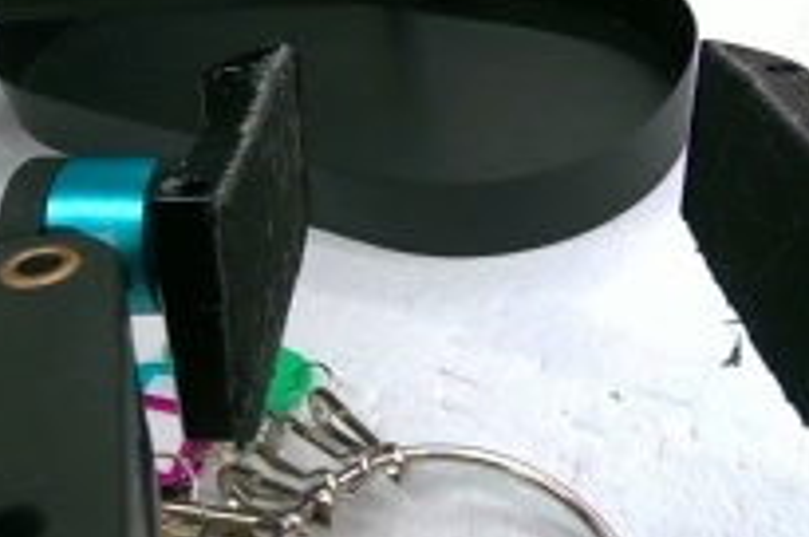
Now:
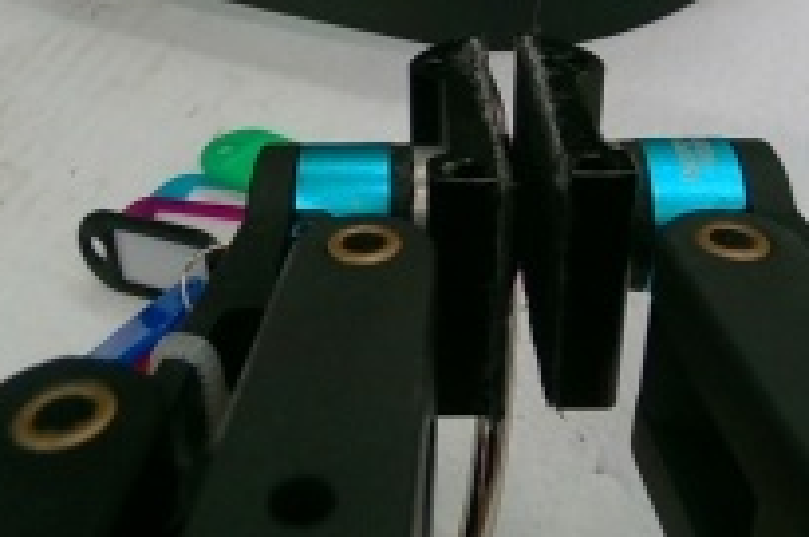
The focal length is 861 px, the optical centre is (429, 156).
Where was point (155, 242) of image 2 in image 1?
hidden
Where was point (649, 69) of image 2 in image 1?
[571, 280]
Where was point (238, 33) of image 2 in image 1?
hidden
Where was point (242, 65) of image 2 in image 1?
hidden
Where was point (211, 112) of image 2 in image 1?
hidden
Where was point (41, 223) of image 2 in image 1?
out of view
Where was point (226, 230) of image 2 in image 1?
hidden
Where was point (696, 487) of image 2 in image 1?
on the gripper
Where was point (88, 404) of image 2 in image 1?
on the gripper
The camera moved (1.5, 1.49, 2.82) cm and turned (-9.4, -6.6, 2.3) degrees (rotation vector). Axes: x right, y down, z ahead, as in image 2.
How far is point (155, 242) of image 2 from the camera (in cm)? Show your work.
In image 1: hidden, so can't triangulate
Depth ≈ 20.1 cm
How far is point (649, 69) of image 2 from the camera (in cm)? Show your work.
In image 1: (571, 280)
Lens distortion: small
With the camera's turn undone = (571, 280) rotated by (9.4, 6.6, -2.3) degrees = (676, 131)
Disparity in y = 131 − 69 = 62 px
Pixels from centre = 131 − 156 = -25 px
Depth = (focal length × move down − pixels from centre × move ahead) / disparity = (861 × 1.49 − (-25) × 2.82) / 62 = (1282.89 − (-70.5)) / 62 = 1353.39 / 62 = 21.8 cm
